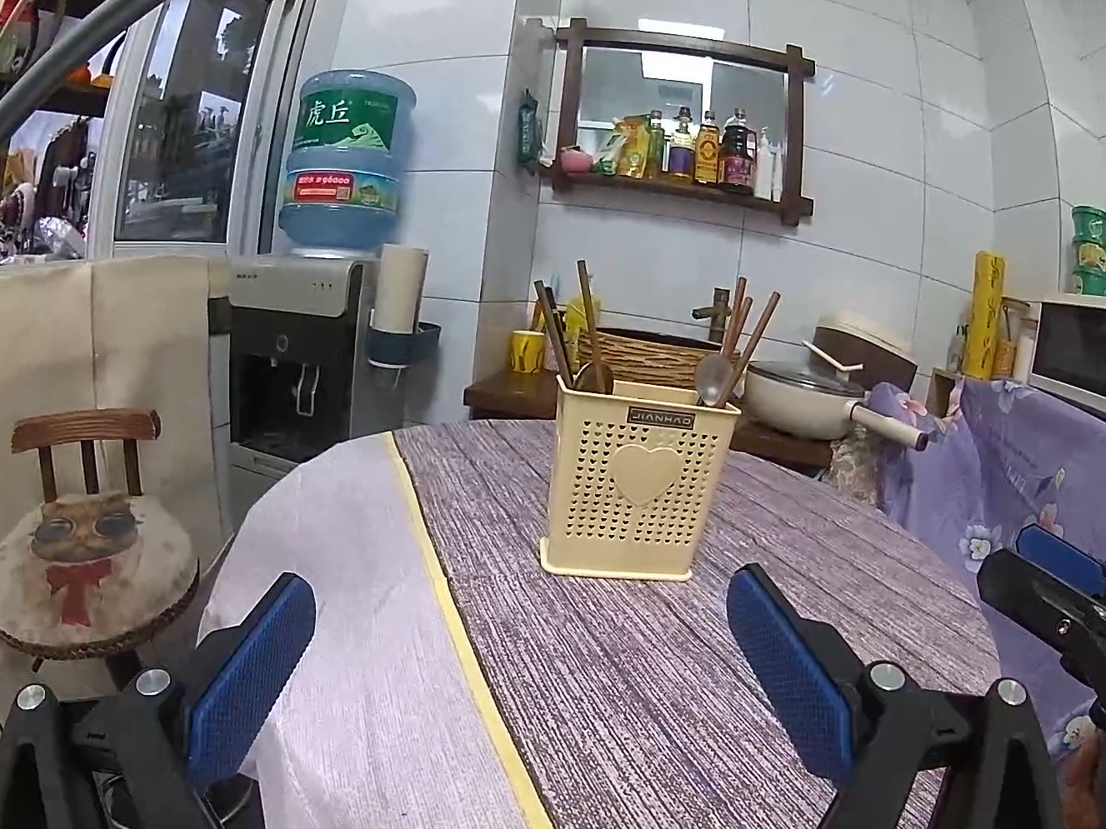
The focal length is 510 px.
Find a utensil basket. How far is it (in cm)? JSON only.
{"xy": [640, 483], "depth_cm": 38.1}
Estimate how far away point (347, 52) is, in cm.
100.8
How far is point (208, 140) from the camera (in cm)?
84.4
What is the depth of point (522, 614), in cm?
34.7
